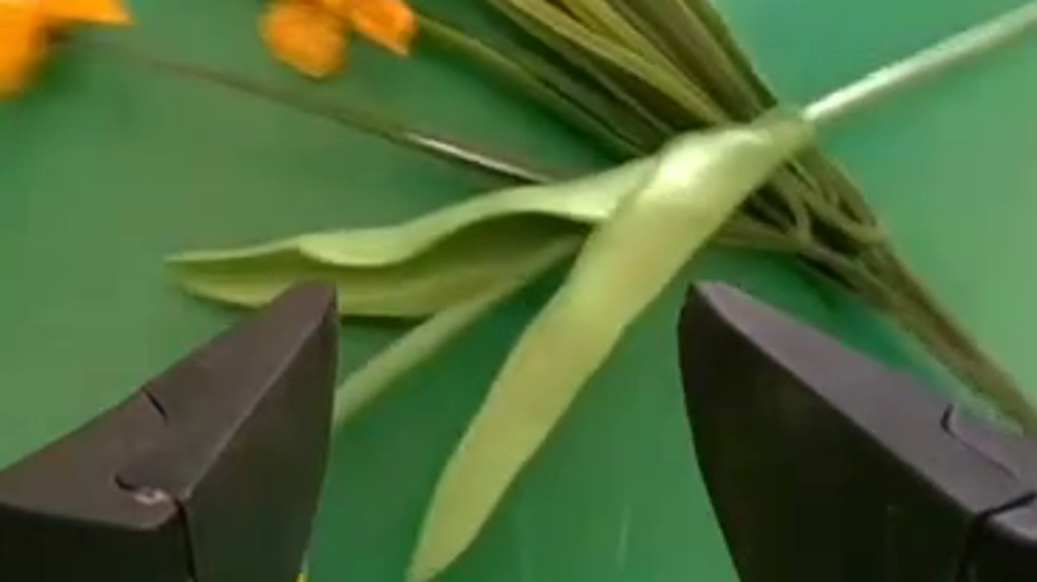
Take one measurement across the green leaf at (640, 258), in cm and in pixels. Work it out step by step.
Real span ≈ 9.6 cm
Opposite edges: (428, 510), (756, 121)
Apparent span = √((756 − 428)² + (510 − 121)²) = 509 px
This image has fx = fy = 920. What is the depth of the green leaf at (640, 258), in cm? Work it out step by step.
Distance = focal length × real span / apparent span = 920 × 9.6 / 509 = 17.4 cm
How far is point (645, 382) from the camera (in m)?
0.179
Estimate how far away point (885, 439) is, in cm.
6.7
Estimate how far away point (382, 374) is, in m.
0.167
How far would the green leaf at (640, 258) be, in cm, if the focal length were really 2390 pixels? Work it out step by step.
Distance = focal length × real span / apparent span = 2390 × 9.6 / 509 = 45.1 cm
